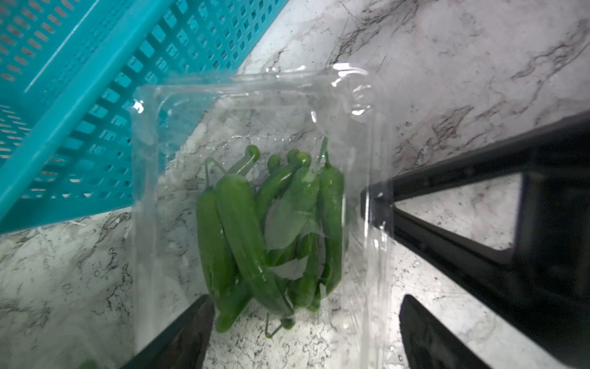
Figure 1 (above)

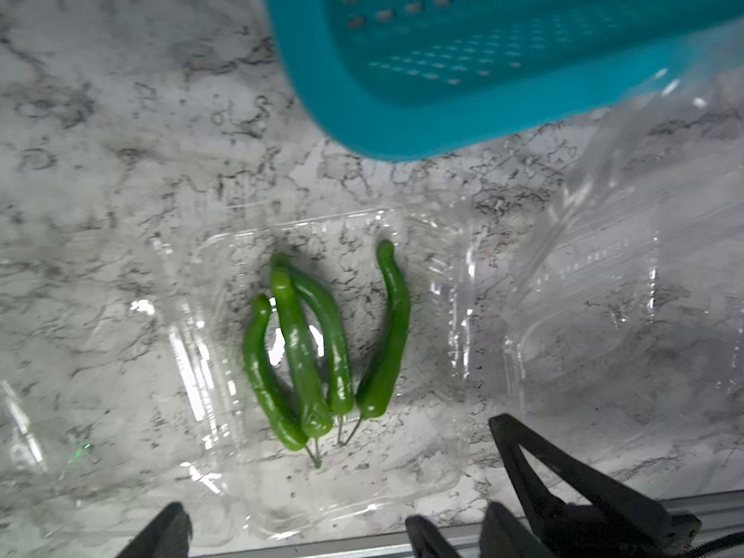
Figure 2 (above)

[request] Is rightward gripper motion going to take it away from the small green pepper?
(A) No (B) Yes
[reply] B
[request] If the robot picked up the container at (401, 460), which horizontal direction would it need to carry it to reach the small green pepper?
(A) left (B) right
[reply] A
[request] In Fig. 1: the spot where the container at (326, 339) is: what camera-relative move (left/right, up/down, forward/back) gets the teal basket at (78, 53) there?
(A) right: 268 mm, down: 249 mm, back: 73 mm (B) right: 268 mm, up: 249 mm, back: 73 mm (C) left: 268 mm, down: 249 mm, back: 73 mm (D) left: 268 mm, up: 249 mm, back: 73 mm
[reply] A
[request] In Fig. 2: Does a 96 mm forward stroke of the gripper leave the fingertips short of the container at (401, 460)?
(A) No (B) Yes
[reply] B
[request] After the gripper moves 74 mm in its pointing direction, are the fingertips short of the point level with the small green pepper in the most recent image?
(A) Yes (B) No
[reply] A
